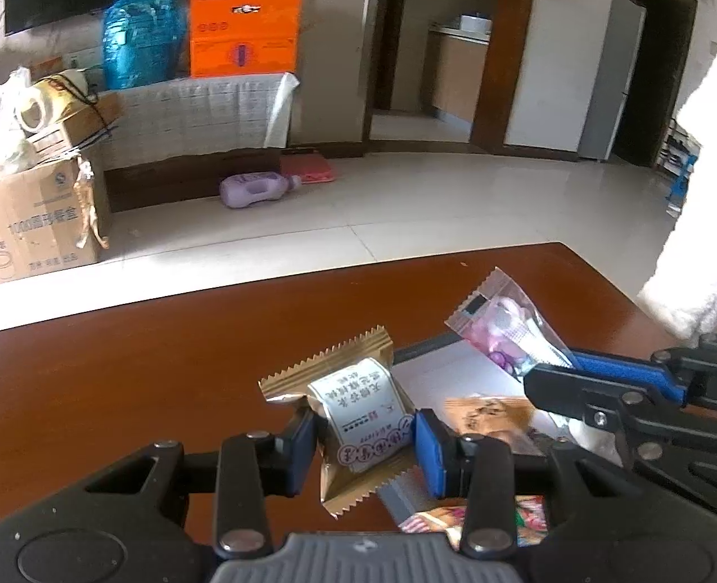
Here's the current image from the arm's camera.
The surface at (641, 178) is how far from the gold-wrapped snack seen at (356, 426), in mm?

Around 4030mm

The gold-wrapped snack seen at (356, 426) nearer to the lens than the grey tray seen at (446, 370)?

Yes

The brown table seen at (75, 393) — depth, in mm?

Around 309mm

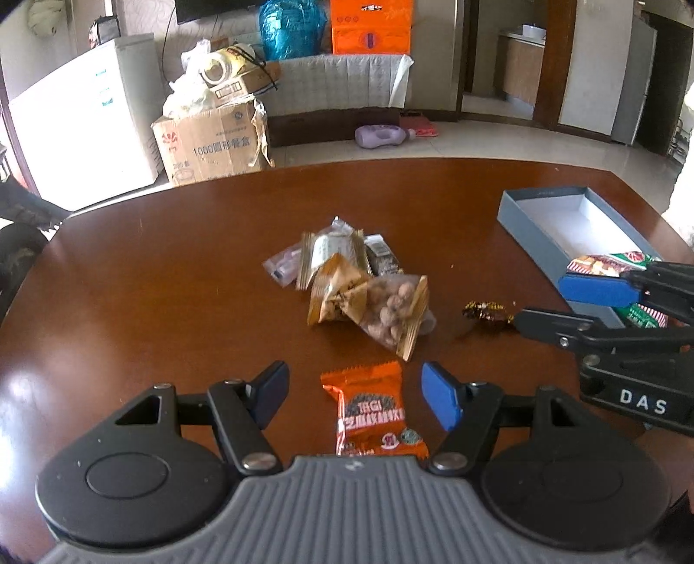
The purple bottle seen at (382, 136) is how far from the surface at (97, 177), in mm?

Around 1625mm

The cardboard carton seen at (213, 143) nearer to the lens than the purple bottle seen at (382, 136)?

Yes

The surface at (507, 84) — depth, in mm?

Around 2611mm

